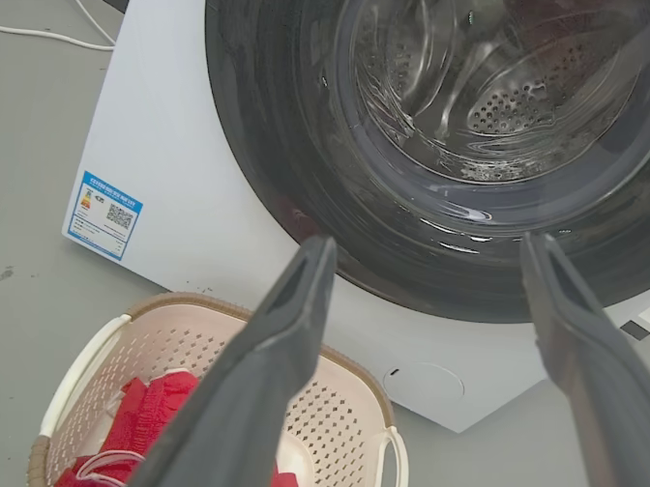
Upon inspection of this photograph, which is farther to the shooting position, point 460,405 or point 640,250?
point 460,405

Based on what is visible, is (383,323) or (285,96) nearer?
(285,96)

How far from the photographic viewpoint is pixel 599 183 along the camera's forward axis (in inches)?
16.47

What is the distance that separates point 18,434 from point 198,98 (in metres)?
0.368

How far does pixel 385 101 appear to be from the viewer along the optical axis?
461 millimetres

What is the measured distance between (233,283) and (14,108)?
460mm

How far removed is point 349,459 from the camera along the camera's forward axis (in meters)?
0.552

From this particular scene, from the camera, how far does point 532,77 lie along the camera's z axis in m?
0.410

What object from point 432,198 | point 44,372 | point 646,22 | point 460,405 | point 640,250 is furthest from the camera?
point 460,405

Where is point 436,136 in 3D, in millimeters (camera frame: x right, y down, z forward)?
(112, -110, 475)

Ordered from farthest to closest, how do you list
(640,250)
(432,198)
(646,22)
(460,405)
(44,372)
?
(460,405) > (44,372) > (432,198) > (640,250) > (646,22)

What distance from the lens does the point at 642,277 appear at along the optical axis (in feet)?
1.347

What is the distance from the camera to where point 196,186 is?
54.7 centimetres

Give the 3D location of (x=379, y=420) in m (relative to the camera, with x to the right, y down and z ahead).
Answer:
(0.060, 0.198, 0.537)

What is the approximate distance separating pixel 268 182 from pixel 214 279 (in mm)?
206

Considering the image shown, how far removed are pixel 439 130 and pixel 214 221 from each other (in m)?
0.271

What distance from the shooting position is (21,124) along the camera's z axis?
2.569 feet

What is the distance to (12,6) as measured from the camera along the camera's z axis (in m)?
0.941

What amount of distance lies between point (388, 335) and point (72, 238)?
1.327 feet

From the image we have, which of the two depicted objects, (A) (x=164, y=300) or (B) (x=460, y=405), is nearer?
(A) (x=164, y=300)

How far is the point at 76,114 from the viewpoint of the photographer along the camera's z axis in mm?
843

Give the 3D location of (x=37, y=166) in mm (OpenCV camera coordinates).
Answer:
(-393, -108, 746)

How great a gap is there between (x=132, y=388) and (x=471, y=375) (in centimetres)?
40.0
